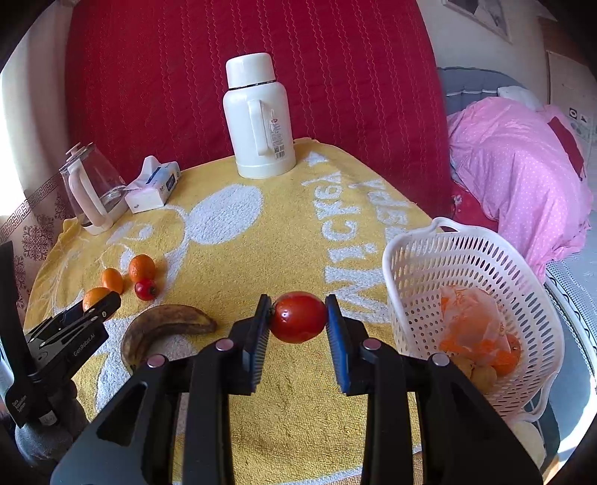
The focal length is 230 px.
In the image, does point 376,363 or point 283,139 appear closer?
point 376,363

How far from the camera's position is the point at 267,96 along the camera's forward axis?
328mm

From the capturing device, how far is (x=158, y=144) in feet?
2.27

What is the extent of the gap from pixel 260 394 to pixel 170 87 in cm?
93.9

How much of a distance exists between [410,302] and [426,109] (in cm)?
99.7

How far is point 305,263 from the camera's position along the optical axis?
25.6 centimetres

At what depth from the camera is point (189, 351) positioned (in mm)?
187

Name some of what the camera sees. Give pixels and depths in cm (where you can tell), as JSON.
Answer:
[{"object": "tomato", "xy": [297, 317], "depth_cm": 10.3}, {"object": "basket", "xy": [418, 246], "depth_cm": 17.1}, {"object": "pink dotted blanket", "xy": [518, 168]}]

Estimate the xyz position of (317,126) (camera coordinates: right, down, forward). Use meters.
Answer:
(0.083, -0.438, 0.771)

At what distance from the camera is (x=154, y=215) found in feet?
1.25

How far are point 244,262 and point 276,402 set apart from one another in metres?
0.16

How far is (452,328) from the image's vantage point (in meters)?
0.14

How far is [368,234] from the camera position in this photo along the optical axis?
0.893ft

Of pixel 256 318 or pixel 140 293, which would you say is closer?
pixel 256 318

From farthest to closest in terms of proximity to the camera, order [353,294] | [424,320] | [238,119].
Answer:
[238,119] → [353,294] → [424,320]

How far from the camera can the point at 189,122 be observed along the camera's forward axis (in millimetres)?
687

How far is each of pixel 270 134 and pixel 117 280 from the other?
341 mm

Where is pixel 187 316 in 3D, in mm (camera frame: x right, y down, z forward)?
(-102, 68, 193)
